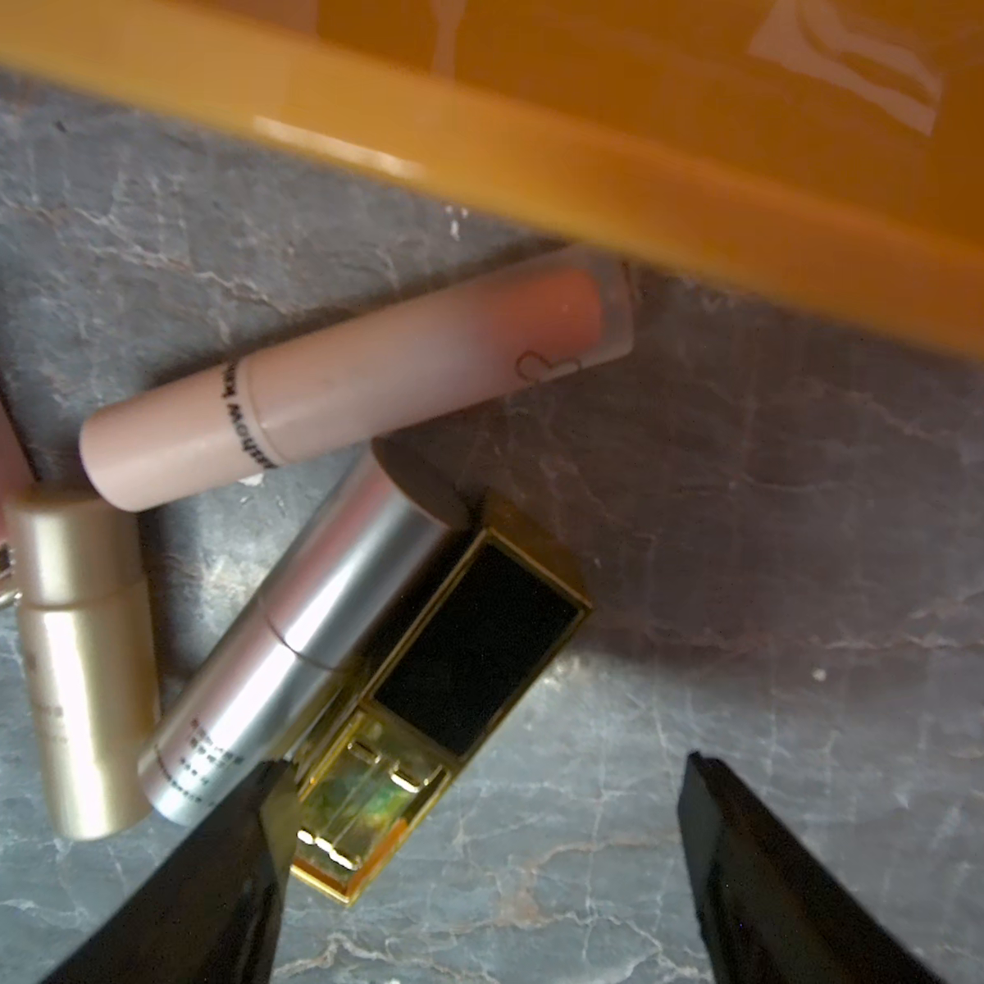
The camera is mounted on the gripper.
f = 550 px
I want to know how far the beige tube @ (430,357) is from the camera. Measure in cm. Somewhere near 9 centimeters.
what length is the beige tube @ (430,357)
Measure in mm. It's about 93 millimeters long.
